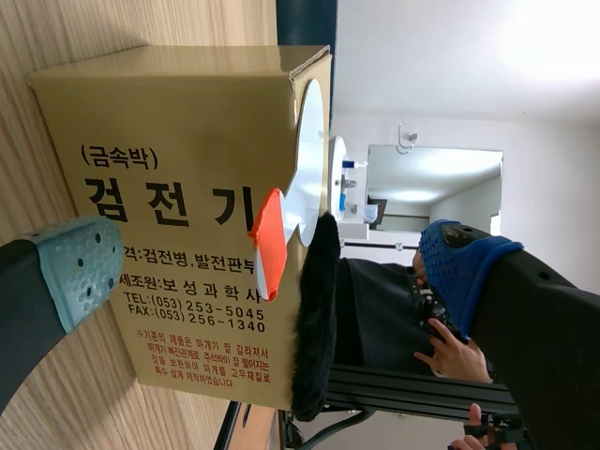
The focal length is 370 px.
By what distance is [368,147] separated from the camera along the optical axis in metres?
2.79

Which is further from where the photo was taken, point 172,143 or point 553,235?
point 553,235

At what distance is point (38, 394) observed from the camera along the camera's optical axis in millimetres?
156

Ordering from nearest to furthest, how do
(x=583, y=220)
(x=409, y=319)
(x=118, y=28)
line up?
(x=118, y=28), (x=409, y=319), (x=583, y=220)

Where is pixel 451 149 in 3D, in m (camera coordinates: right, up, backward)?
(1.057, 0.531, -2.648)

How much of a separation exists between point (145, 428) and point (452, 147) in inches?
108.47

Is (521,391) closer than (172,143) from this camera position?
Yes

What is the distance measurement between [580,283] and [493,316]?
2963mm

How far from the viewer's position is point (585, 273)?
2.41 metres

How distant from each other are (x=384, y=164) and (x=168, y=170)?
2841 mm

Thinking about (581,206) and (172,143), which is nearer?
(172,143)

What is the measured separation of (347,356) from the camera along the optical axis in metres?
0.90

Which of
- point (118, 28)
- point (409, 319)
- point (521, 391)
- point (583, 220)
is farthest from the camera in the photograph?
point (583, 220)

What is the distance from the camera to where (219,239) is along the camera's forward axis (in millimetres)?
156

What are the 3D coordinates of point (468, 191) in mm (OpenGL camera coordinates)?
(1312, 251, -2946)

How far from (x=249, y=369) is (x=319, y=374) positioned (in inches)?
1.57

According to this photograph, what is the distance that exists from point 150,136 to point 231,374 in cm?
13.4

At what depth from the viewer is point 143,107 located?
127mm

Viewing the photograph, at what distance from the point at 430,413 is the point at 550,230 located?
2215 millimetres

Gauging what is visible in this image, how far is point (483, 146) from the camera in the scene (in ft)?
8.52

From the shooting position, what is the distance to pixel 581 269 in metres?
2.42

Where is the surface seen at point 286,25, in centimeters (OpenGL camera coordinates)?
(-2.7, 28.4, -52.5)

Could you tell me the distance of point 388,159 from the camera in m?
2.84
